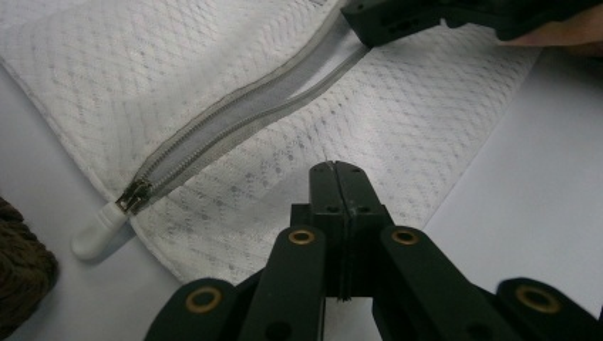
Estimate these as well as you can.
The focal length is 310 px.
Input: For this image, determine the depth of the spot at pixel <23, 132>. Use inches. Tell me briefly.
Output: Along the camera's viewing axis, the spot at pixel <23, 132> is 4.6 inches out.
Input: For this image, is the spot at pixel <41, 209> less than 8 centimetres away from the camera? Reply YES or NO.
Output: NO
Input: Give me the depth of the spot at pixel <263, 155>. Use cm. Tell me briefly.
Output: The spot at pixel <263, 155> sits 10.1 centimetres from the camera.
